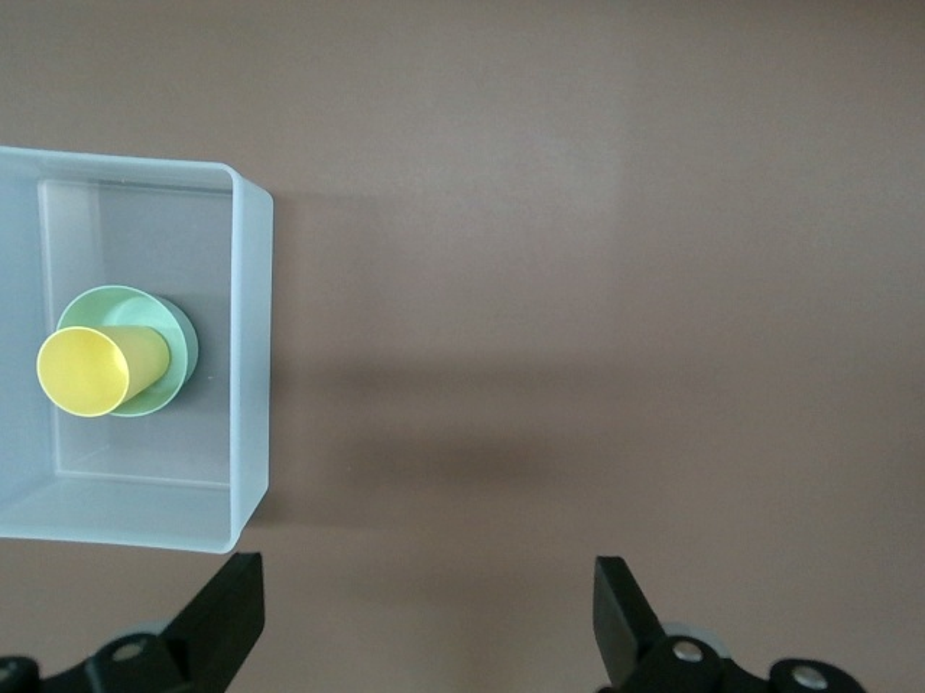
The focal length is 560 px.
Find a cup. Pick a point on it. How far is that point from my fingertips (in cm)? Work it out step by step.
Where the fingertips would meet: at (431, 564), depth ≈ 16.4 cm
Cup: at (91, 368), depth ≈ 45.6 cm
Ahead = object depth - fingertip depth = 45.6 - 16.4 = 29.2 cm
Right of the fingertips ≈ -29.8 cm
Down from the fingertips ≈ -4.9 cm
Straight-line distance = √(ahead² + right² + down²) = √(29.2² + (-29.8)² + (-4.9)²) = 42.0 cm
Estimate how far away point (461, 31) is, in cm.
48.4
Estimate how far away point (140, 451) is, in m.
0.571
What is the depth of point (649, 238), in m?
0.521
